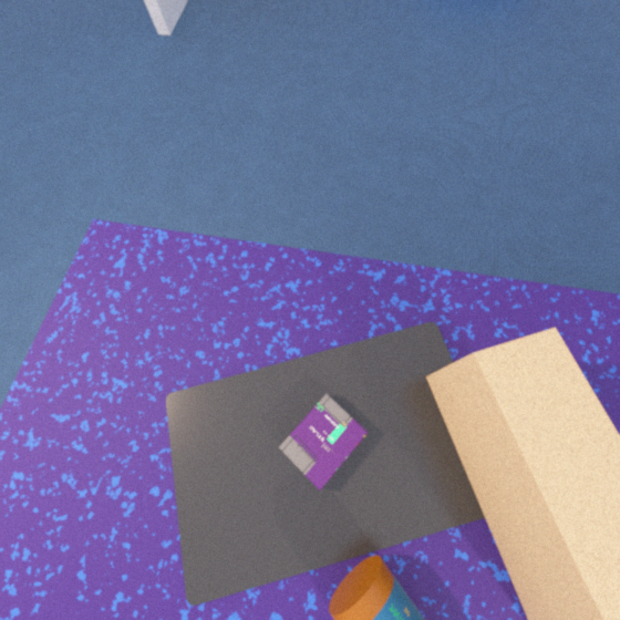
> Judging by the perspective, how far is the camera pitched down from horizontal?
70 deg
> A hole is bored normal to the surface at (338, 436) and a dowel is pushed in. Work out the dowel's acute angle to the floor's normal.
0 deg
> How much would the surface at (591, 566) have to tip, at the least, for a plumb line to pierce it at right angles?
0 deg
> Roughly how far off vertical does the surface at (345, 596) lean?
0 deg
